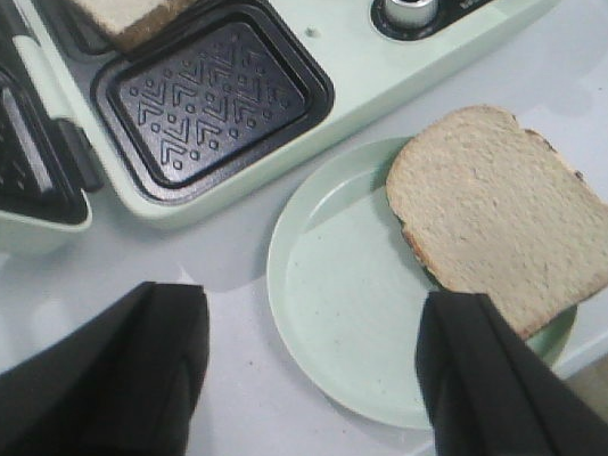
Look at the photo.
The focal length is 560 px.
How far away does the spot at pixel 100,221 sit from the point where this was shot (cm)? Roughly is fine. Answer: Approximately 40 cm.
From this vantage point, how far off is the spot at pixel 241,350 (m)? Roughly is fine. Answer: Approximately 0.36 m.
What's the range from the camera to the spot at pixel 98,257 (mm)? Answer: Approximately 392 mm.
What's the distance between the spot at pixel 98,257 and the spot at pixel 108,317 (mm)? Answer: Approximately 314 mm.
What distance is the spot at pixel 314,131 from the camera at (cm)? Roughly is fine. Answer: Approximately 34 cm.
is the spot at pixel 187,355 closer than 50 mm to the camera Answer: No.
